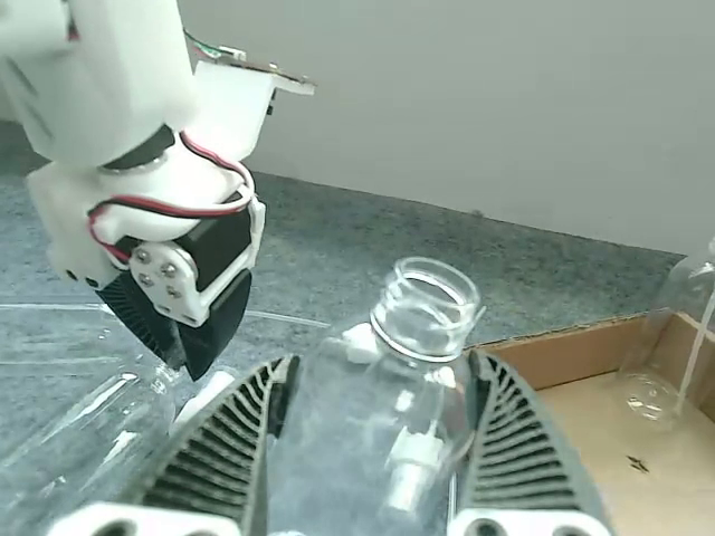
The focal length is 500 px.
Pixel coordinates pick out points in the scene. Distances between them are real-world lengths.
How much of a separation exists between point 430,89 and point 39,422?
0.357 metres

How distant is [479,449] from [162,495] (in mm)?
55

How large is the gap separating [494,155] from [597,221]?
0.108m

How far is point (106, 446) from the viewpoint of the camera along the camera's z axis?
24.0cm

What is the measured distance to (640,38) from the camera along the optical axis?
14.30 inches

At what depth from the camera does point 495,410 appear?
10.4 cm

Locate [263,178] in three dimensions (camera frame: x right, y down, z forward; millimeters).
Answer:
(-107, -90, 497)

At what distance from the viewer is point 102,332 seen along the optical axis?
303 millimetres

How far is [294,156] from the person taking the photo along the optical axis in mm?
491

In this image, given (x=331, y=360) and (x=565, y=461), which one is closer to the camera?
(x=565, y=461)

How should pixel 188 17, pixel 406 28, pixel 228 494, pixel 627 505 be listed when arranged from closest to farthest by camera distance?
pixel 228 494, pixel 627 505, pixel 406 28, pixel 188 17

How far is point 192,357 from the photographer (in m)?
0.203

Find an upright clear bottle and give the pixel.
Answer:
(420, 335)

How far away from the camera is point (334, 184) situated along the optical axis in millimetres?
495

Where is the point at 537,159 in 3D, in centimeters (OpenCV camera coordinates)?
(14.2, -9.3, 43.0)

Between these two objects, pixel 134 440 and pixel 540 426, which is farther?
pixel 134 440

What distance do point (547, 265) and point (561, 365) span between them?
0.141m

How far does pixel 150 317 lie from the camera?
19.8 cm
